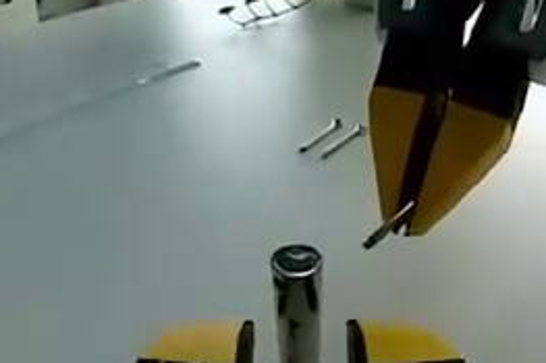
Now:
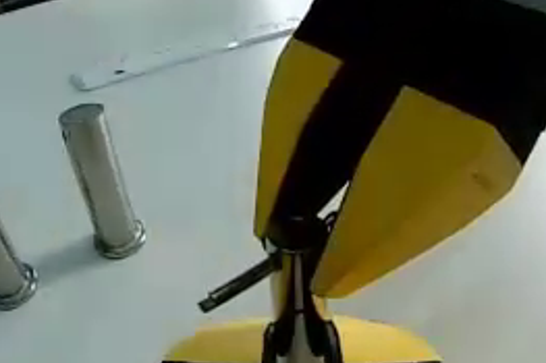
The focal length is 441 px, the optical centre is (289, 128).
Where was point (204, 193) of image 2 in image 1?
[27, 276]
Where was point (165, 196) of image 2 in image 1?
out of view
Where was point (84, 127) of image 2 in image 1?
out of view
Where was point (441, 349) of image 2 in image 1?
out of view
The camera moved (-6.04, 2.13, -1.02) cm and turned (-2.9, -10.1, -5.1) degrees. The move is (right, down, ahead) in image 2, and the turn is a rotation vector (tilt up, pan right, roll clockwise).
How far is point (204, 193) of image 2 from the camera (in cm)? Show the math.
In image 1: (27, 276)
Lens distortion: too large to triangulate
Depth ≈ 21.9 cm
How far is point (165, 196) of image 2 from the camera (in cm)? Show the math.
In image 1: out of view, so can't triangulate
Depth ≈ 21.7 cm
